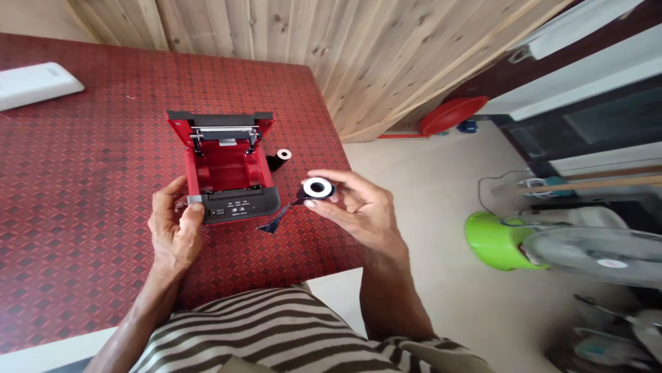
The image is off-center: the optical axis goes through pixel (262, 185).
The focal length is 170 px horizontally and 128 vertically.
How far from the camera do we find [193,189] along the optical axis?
0.227 metres

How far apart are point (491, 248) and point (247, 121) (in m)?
2.766

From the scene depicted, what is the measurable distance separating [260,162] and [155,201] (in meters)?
0.164

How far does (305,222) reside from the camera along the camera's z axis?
1.106 ft

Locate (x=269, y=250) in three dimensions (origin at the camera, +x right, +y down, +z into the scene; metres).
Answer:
(0.012, 0.158, 0.303)

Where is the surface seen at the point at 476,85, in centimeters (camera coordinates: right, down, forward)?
(156.3, -95.7, 121.4)

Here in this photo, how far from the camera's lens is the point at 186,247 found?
0.620ft

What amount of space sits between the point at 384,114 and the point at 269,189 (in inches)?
48.70

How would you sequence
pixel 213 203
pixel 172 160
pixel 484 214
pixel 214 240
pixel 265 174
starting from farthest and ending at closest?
pixel 484 214, pixel 172 160, pixel 214 240, pixel 265 174, pixel 213 203

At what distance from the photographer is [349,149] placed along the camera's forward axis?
1.497 m

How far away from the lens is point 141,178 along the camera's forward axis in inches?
11.86

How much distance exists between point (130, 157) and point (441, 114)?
2242 millimetres

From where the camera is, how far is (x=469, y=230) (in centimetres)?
152.3

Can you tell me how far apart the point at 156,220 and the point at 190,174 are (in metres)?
0.087

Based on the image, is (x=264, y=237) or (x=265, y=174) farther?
(x=264, y=237)

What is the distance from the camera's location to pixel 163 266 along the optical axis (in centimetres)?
19.7

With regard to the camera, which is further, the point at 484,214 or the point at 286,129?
the point at 484,214

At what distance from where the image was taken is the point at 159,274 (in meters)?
0.196

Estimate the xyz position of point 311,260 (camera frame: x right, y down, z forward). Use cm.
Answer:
(9.1, 18.9, 31.2)

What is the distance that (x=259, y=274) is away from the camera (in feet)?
0.941

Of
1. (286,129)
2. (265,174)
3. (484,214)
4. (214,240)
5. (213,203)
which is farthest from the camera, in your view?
(484,214)

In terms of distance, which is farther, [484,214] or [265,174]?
[484,214]

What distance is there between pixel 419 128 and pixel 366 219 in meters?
2.059
